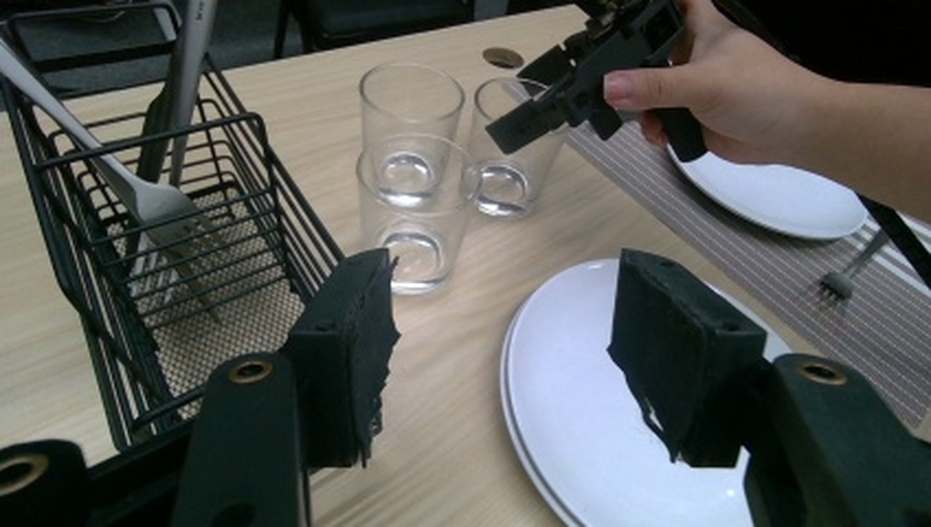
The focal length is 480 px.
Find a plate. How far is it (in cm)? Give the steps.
Location: (780, 196)
Endpoints: (687, 175), (863, 219)
Apparent size = sqrt((863 - 687)^2 + (219 - 175)^2) = 181 px
Physical size ≈ 17.1 cm
Depth = focal length * physical size / apparent size = 480 * 17.1 / 181 = 45.3 cm
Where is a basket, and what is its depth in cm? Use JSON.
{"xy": [170, 321], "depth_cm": 27.3}
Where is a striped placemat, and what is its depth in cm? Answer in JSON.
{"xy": [868, 332], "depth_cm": 37.3}
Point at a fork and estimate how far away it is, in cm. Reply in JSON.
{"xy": [839, 279], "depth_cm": 39.8}
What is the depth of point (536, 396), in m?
0.28
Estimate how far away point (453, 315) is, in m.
0.32
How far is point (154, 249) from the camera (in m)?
0.23
